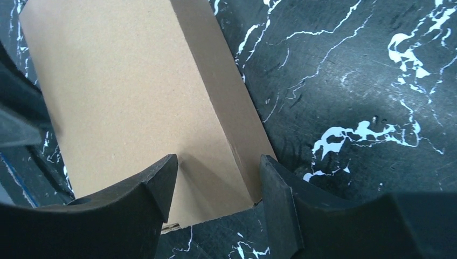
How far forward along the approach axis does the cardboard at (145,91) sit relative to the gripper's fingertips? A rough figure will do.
4 centimeters

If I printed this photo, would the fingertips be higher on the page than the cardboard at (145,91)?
No

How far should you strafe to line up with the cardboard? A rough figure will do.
Left by 5 centimeters

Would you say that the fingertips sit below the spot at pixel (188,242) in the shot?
No

